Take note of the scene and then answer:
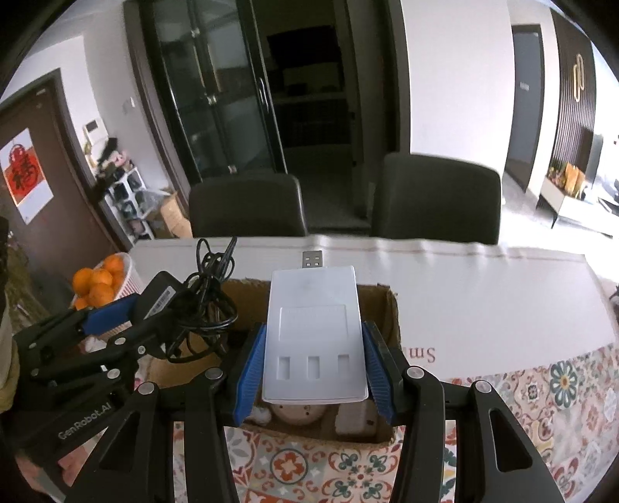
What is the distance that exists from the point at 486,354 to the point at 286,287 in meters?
0.345

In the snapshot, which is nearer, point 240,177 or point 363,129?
point 240,177

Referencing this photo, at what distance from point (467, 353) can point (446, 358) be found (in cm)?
3.7

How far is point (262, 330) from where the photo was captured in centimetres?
10.9

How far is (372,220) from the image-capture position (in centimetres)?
66.6

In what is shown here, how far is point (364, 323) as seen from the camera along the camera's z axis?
0.111 m

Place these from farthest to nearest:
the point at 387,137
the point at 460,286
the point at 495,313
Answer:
the point at 387,137 > the point at 460,286 > the point at 495,313

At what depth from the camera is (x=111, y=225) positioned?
1.407 metres

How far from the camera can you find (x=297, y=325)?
11.4cm

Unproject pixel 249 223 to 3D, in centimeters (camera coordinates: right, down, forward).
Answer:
(-16.2, -11.1, 58.7)

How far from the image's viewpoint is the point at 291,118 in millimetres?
2638

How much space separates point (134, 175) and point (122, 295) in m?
1.529

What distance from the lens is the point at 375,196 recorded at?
630mm

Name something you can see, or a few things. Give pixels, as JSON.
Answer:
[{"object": "patterned tablecloth", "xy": [542, 395]}]

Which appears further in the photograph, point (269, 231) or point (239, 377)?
point (269, 231)

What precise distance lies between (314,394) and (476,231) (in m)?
0.661

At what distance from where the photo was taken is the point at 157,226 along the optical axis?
5.011 feet

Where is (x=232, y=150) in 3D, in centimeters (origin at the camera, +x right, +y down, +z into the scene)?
(-52.0, -74.5, 134.4)
